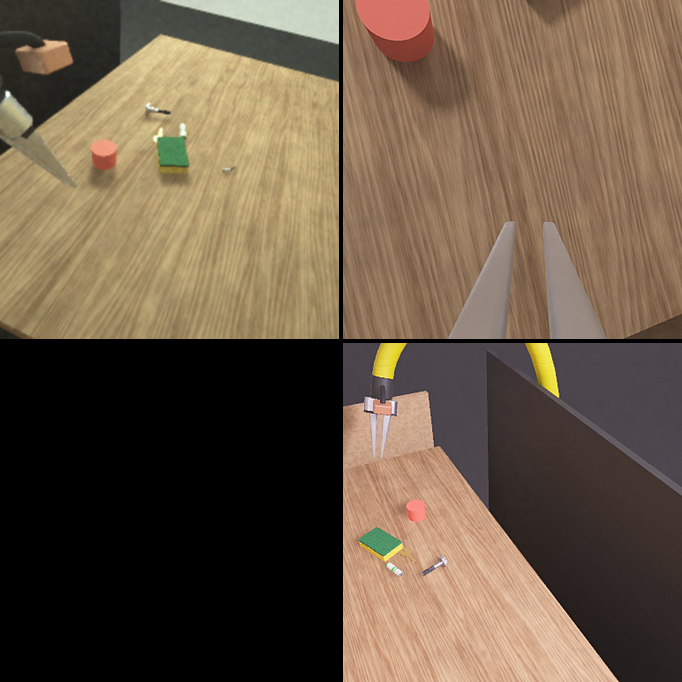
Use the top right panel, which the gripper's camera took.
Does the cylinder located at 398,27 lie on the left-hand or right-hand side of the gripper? left
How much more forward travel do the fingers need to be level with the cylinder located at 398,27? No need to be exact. 0.10 meters
